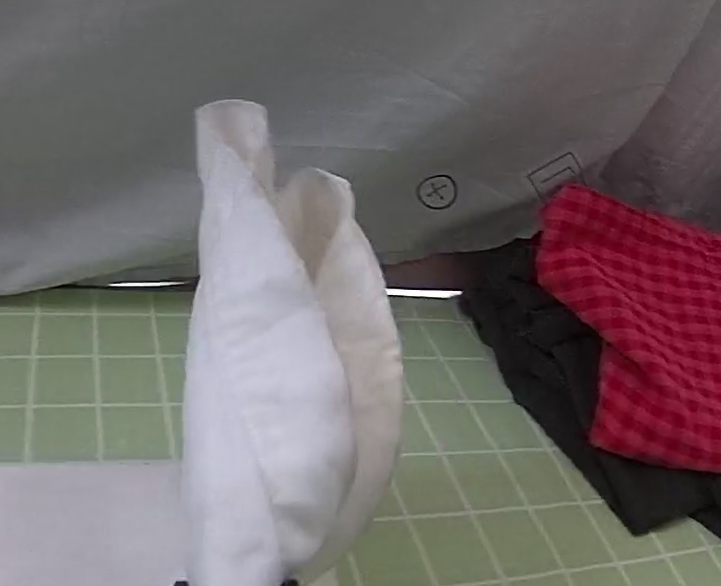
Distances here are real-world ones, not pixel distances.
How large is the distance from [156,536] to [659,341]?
31.6 cm

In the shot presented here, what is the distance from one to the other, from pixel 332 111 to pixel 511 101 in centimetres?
11.6

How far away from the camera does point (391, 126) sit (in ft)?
1.503

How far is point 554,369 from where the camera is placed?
47.5 cm

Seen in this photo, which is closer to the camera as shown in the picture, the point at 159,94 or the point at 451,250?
the point at 159,94

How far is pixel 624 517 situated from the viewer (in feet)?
1.308

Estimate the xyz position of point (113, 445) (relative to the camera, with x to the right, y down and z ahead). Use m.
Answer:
(-0.124, 0.075, 0.362)

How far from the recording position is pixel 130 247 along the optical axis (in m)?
0.457

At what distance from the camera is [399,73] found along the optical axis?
1.447 ft

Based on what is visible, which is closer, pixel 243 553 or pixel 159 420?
pixel 243 553

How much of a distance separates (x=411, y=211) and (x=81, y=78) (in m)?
0.234

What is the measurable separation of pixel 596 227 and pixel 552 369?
95 millimetres

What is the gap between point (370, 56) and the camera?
43.0 cm

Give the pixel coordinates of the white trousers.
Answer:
(277, 357)

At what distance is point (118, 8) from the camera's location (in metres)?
0.374

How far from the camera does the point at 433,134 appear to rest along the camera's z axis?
1.537ft

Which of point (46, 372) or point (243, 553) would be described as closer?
point (243, 553)

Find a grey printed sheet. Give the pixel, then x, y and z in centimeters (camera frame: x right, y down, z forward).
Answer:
(22, 11), at (-17.2, -15.7, 35.8)

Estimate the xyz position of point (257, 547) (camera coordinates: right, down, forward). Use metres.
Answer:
(-0.015, 0.038, 0.107)
